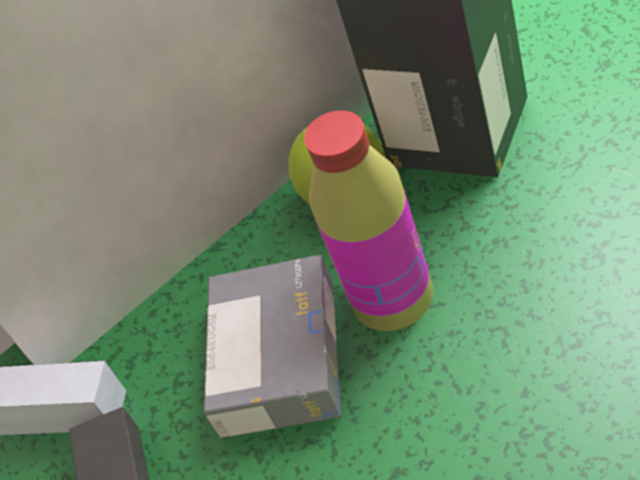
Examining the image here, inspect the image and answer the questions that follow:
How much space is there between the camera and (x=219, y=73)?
0.642m

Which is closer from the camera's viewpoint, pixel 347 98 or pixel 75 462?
pixel 75 462

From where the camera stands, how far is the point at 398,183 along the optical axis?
22.24 inches

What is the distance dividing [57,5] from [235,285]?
18.8 centimetres

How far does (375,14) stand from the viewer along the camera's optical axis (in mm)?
606

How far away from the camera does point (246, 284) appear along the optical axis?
639mm

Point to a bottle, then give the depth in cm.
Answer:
[366,224], 55.8 cm

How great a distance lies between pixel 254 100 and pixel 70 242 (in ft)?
0.459

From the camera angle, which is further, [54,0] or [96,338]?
[96,338]

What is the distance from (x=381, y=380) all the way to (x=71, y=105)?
0.735 feet

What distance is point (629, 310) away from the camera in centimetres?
59.5

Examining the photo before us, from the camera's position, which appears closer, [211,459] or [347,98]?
[211,459]

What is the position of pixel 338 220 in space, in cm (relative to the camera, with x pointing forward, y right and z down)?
(55.8, 0.9, -1.0)

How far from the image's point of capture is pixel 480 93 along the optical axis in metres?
0.625

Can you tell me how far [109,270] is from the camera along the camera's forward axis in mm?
660

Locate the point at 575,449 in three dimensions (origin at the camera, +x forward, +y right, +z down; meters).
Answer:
(0.552, 0.128, 0.105)

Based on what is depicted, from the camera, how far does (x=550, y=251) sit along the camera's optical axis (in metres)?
0.633

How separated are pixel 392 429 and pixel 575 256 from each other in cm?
14.6
